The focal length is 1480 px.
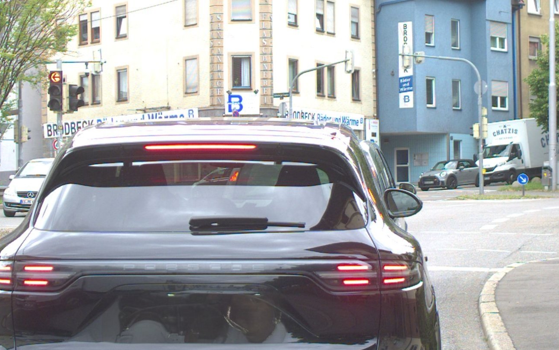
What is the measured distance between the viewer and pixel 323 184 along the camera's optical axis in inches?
219

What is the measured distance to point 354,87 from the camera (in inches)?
2972

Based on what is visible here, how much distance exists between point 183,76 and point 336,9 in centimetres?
860

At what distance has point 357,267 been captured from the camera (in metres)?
5.70

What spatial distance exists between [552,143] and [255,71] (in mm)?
17496

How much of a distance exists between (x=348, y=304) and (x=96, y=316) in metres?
0.98

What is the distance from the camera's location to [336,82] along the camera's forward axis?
242ft

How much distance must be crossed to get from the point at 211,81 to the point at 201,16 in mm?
3214

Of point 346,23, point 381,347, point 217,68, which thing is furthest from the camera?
point 346,23

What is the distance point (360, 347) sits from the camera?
5.54 metres

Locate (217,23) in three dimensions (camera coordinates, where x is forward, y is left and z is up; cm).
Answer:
(6962, 293, 710)

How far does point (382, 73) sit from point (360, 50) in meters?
2.70

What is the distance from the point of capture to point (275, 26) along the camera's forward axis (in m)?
69.1

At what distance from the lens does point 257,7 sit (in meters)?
69.2

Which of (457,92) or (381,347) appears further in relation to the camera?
(457,92)

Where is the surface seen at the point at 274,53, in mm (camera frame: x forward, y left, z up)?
(69117, 234, 5614)

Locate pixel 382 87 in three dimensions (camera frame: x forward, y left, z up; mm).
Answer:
(78199, -5421, 4564)

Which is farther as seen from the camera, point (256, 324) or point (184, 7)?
point (184, 7)

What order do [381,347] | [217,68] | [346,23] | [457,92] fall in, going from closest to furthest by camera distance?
[381,347] < [217,68] < [346,23] < [457,92]

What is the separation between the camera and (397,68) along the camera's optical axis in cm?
7888

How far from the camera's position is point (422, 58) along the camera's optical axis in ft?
209

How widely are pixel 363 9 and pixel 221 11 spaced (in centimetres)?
1012

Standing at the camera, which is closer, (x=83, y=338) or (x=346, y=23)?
(x=83, y=338)
